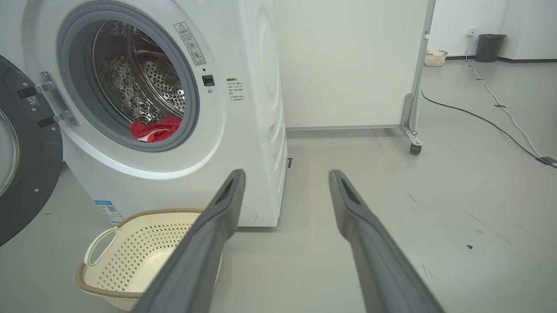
### Estimate, in the real 3D scene, the distance from the cream basket located at (109, 264) to the white washing machine located at (256, 108).
[A] 979 millimeters
[B] 516 millimeters
B

### Which is nearest the camera out of the bin located at (489, 48) and the cream basket located at (109, 264)?
[A] the bin
[B] the cream basket
B

### Checking: how far is the small basket located at (435, 57) from the surface at (311, 79)?
[A] 2130 millimeters
[B] 3033 millimeters
A

### Estimate the distance between the camera and the wheeled metal frame leg located at (411, 130).
[A] 1027 millimeters
[B] 2109 millimeters
[C] 500 millimeters
A

### How far from the bin located at (489, 48) is the surface at (424, 134)?
[A] 4180 millimeters
[B] 2020 millimeters
[C] 977 millimeters
[D] 472 millimeters
B

### What is the distance between the camera and the small basket located at (435, 57)?
[A] 3490 millimeters
[B] 2240 millimeters
[C] 1437 millimeters
B

### I need to know: is the white washing machine located at (256, 108) over 190 millimeters from the camera?
[A] No
[B] Yes
B

### Depth check: which is nearer the camera, the surface at (462, 262) or the surface at (166, 69)?
[A] the surface at (462, 262)
[B] the surface at (166, 69)
A

